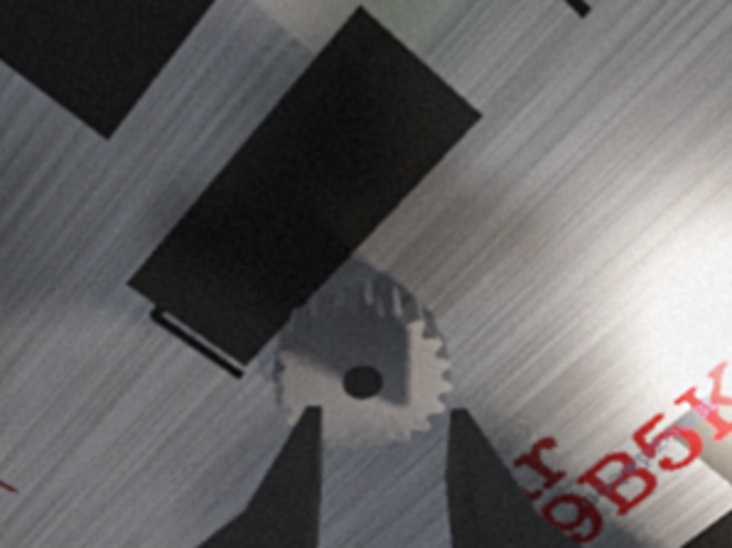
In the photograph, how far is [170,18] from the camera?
12.9 cm

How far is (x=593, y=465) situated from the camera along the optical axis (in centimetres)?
17.3

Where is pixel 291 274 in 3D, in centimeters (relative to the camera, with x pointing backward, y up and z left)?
(-15.0, 0.0, 1.4)

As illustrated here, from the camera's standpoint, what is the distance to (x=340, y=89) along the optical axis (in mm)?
135

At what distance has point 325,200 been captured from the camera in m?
0.144

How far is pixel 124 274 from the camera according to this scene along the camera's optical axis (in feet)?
0.489

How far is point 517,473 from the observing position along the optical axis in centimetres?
17.3

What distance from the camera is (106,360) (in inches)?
6.19

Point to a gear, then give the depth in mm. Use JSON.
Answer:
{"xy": [362, 340], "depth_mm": 147}

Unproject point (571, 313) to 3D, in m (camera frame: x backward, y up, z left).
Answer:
(-0.156, -0.008, -0.040)

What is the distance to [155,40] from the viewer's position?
13.0 cm
